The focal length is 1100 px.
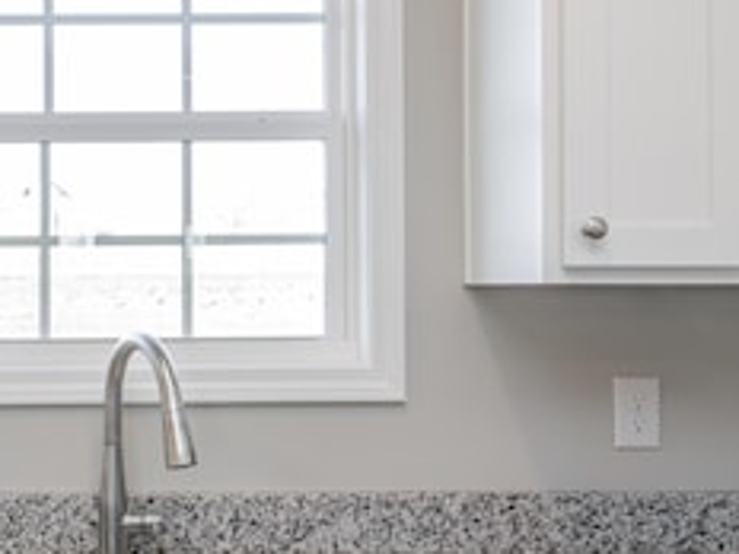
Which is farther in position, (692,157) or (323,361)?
(323,361)

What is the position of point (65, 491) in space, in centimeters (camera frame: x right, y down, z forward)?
(-51, 36, 177)

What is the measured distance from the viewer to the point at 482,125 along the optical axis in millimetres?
1854

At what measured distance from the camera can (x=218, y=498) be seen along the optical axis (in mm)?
1812

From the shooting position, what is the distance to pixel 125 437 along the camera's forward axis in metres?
1.80

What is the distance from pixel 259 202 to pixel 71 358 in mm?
438

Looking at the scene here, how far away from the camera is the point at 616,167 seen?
5.21 ft

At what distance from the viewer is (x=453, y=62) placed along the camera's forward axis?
1925 mm

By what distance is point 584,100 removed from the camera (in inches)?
62.1

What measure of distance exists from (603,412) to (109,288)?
0.87 meters

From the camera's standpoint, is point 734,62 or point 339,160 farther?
point 339,160

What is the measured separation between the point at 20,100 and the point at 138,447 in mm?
654

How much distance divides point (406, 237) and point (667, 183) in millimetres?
454

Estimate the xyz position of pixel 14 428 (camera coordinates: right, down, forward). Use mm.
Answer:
(-592, 255, 1763)

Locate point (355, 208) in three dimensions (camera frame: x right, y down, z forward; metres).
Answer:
(-0.03, -0.12, 1.97)

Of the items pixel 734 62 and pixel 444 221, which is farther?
pixel 444 221

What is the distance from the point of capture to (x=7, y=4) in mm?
1887

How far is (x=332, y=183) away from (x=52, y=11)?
592 mm

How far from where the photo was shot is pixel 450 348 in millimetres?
1923

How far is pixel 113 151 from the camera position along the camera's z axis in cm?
192

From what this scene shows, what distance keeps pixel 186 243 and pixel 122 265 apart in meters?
0.12
